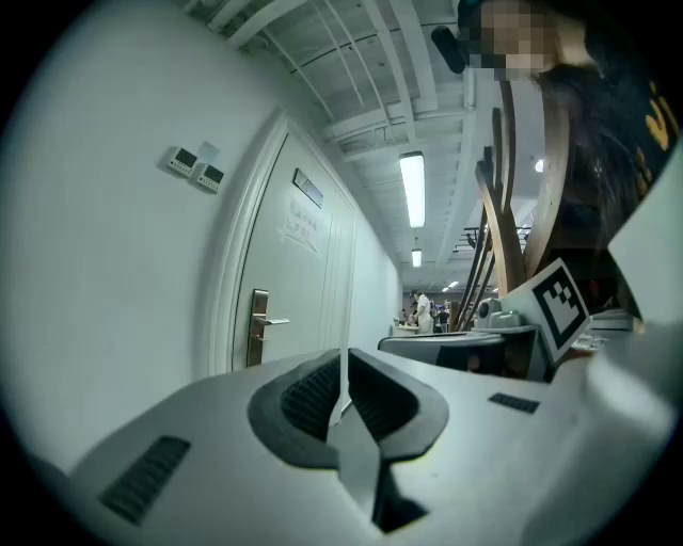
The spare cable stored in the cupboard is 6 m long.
Input: i need the depth for the lock plate seen at column 257, row 327
Report lengths in inches.
Output: Roughly 23.1 inches from the viewpoint.
Input: Give the depth of the spot at column 483, row 224 relative to the camera. Report lengths in inches.
Output: Close to 48.1 inches.
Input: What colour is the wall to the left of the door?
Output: White, slightly greenish
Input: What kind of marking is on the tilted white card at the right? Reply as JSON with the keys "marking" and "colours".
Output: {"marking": "square fiducial-style pattern of blocks", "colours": ["black", "white"]}
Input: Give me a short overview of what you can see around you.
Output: You are in an indoor space with a closed door and a plain wall on the left, and exposed beams and pipes with long lights overhead. A person with a blurred face and dark clothing is close by at the upper right, near some curved wooden pieces. Farther back, more people can be seen, including one in white.
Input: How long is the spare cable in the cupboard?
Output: The spare cable in the cupboard is 6 m long.
Input: between the spot at column 227, row 243 and the spot at column 194, row 228 which is further from camera
Output: It would be the spot at column 227, row 243.
